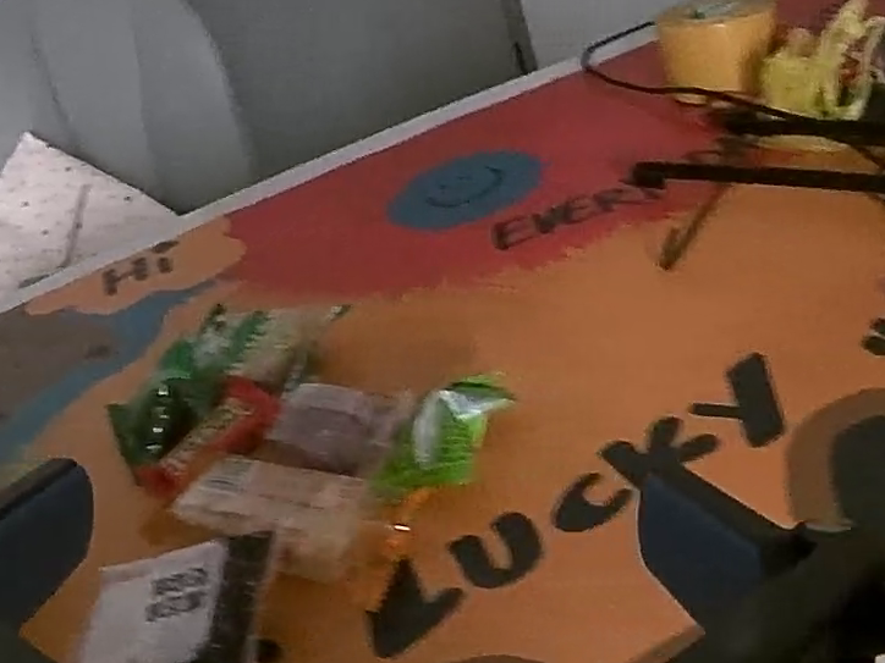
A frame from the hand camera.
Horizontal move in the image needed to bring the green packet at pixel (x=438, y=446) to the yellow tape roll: right.
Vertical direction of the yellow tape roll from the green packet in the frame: up
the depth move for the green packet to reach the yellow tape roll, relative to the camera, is farther
